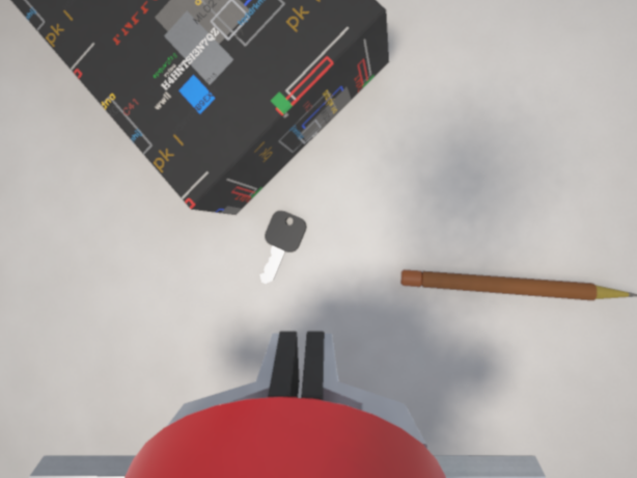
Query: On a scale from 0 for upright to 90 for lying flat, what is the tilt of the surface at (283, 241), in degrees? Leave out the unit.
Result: 90
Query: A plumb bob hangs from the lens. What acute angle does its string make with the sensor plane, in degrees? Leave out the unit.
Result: 78
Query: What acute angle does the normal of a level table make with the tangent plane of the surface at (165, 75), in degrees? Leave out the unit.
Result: 90
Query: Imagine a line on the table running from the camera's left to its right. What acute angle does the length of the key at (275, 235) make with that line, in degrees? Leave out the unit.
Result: 67
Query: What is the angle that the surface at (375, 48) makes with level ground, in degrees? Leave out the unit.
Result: 90
